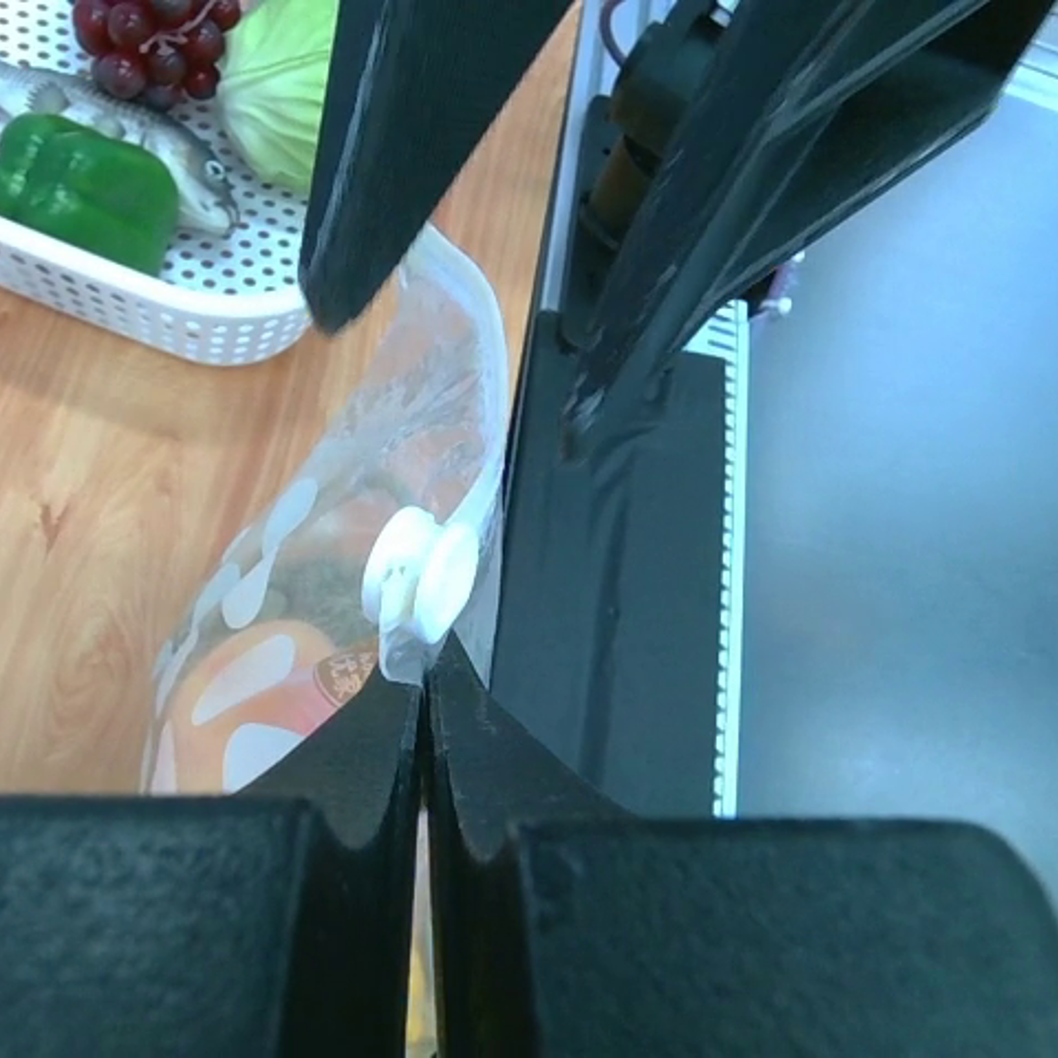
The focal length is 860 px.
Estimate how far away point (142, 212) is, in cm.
37.9
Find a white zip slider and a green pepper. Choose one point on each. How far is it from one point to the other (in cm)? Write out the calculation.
White zip slider: at (419, 578), depth ≈ 10.9 cm
Green pepper: at (76, 188), depth ≈ 34.7 cm
Gap across the image ≈ 20.5 cm
Depth gap = 34.7 − 10.9 = 23.8 cm
Straight-line distance = √(gap across the image² + depth gap²) = √(20.5² + 23.8²) = 31.4 cm
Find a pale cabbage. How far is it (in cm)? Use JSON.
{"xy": [265, 78], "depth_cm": 40.7}
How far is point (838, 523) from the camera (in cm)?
48.1
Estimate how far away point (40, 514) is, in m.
0.390
